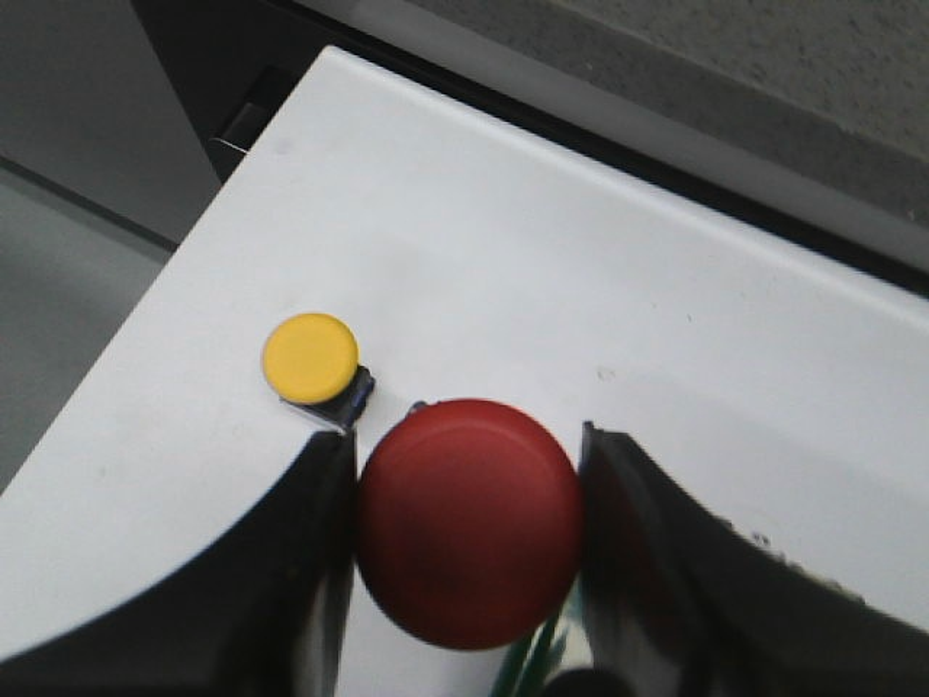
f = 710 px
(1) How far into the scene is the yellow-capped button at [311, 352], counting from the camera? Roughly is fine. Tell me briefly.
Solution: The camera is separated from the yellow-capped button at [311, 352] by 0.29 m.
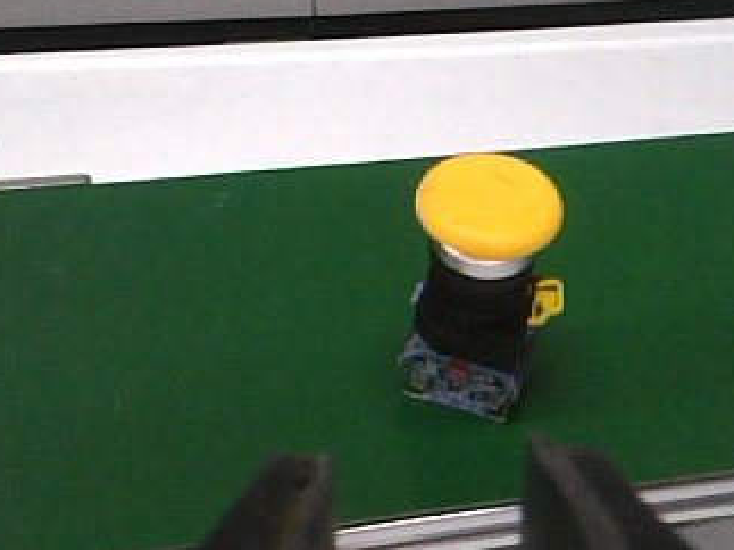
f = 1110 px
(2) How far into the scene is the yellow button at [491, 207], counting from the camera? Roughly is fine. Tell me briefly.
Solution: The camera is separated from the yellow button at [491, 207] by 0.29 m.
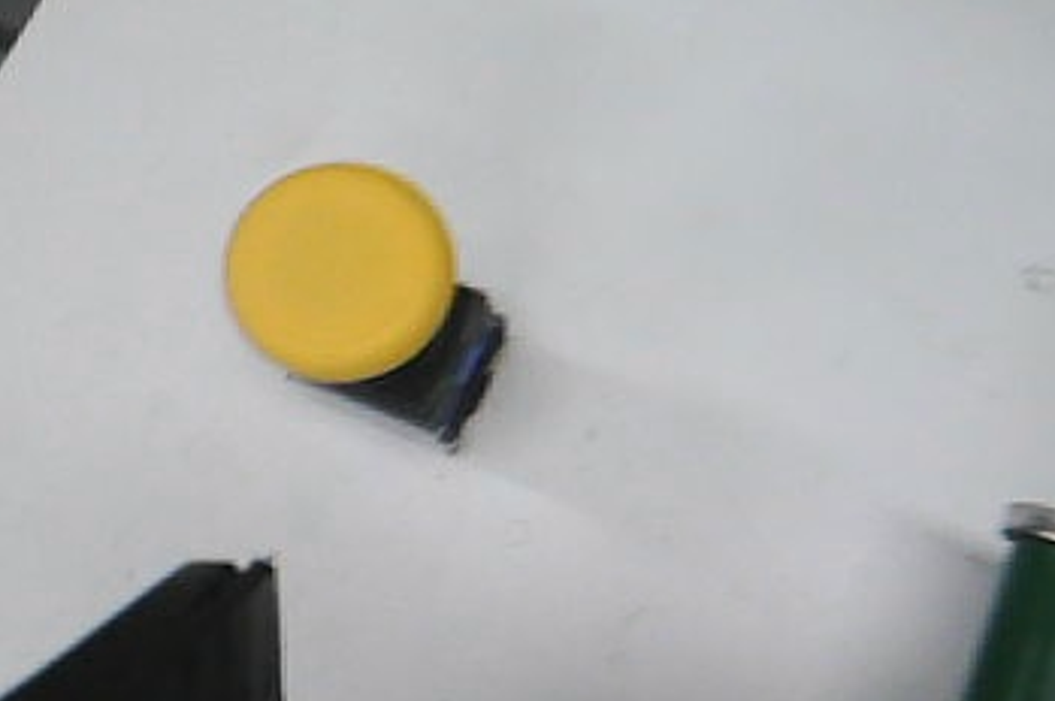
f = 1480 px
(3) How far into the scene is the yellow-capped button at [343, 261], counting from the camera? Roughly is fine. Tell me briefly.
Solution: The camera is separated from the yellow-capped button at [343, 261] by 0.25 m.
